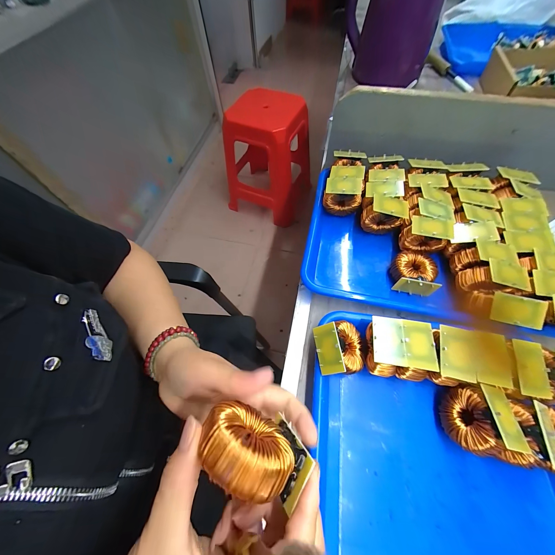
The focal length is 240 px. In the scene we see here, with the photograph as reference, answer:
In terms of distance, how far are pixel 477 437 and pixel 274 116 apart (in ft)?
3.937

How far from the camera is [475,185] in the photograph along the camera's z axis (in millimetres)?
330

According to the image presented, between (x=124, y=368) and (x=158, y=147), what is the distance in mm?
1412

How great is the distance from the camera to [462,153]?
405mm

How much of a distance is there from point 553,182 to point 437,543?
566 mm

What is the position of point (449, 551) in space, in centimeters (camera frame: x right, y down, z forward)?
(15.1, 24.0, 20.6)

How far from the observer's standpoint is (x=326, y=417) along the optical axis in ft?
0.835

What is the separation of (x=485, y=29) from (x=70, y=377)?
3.899ft

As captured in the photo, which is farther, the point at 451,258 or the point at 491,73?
the point at 491,73

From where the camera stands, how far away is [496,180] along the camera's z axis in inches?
13.97

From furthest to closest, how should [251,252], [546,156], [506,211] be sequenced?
[251,252]
[546,156]
[506,211]

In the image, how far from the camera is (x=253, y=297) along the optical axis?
1084 millimetres

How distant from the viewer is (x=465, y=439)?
221mm

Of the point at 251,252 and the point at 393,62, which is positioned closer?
the point at 393,62

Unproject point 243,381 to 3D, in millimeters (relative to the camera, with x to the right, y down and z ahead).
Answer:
(-23, 69, 157)

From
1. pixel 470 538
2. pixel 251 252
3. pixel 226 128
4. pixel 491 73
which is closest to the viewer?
pixel 470 538

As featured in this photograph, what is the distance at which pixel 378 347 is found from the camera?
0.774 feet

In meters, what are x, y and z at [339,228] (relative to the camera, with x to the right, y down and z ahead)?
(0.102, -0.079, 0.385)

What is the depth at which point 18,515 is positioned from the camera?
13.3 cm

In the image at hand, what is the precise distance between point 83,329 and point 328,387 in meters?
0.238

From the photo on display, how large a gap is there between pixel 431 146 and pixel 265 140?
0.656m

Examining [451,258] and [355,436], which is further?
[451,258]

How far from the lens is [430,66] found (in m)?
0.575
